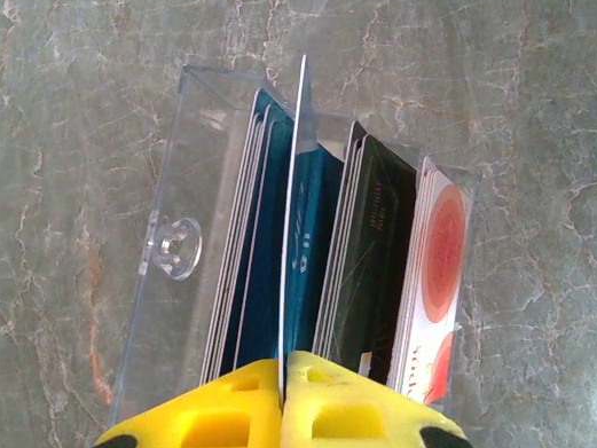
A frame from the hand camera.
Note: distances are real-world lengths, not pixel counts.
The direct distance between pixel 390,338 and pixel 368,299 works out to 2 cm.
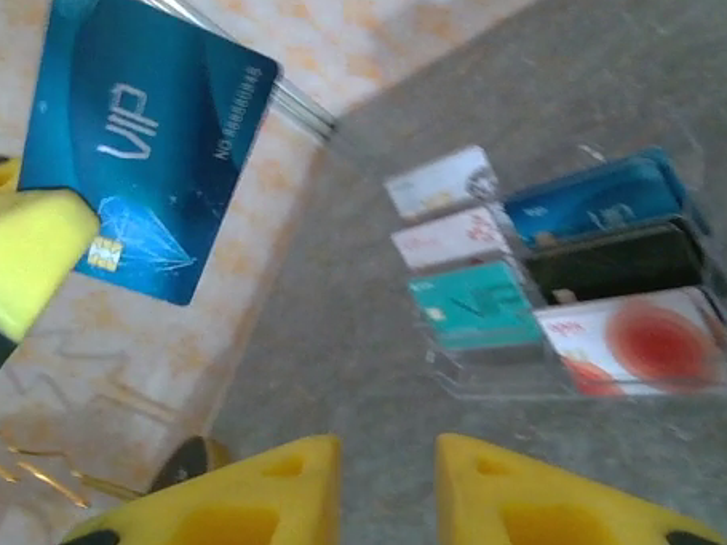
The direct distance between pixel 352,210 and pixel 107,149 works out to 56 cm.
